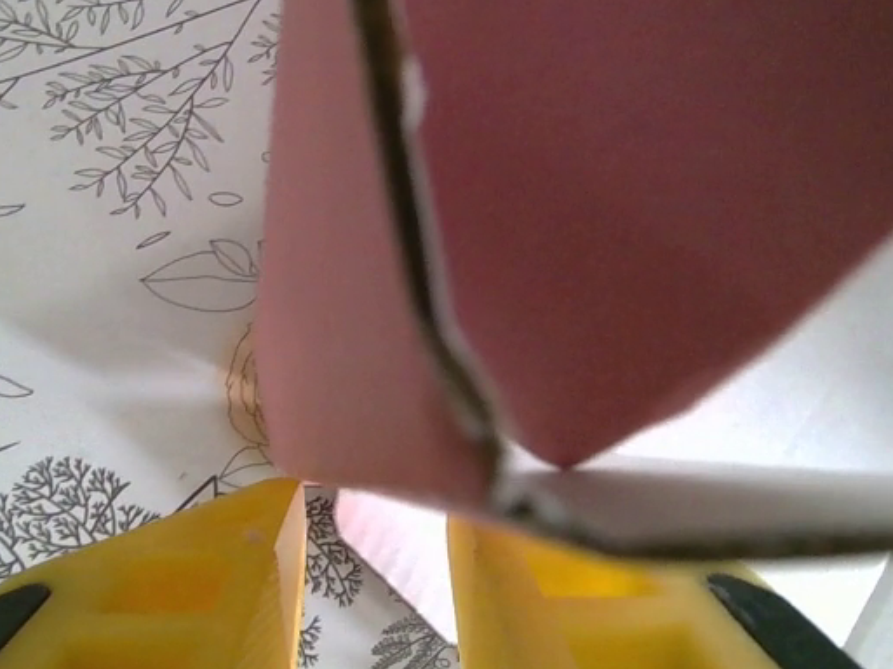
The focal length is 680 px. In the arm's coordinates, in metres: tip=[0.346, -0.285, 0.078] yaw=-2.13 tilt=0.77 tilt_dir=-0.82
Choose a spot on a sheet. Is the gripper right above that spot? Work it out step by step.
Sheet: pixel (40, 18)
Going straight down, the gripper lands at: (313, 489)
Gap right in the image ≈ -0.067 m
Gap up in the image ≈ 0.107 m
Image right, in the arm's axes = (cos(yaw), sin(yaw)) = (cos(-2.13), sin(-2.13)) = (-0.531, -0.848)
Image up, in the arm's axes = (-sin(yaw), cos(yaw)) = (0.848, -0.531)
Move = gap right × image right + gap up × image up = -0.067 × (-0.531, -0.848) + 0.107 × (0.848, -0.531) = (0.126, 0.000) m
Goal = tip + move = (0.346, -0.285) + (0.126, 0.000) = (0.472, -0.285) m
Length of the move = √(0.126² + 0.000²) = 0.126 m
Lined up (within 0.02 m)? 0.126 ≥ 0.02, so no
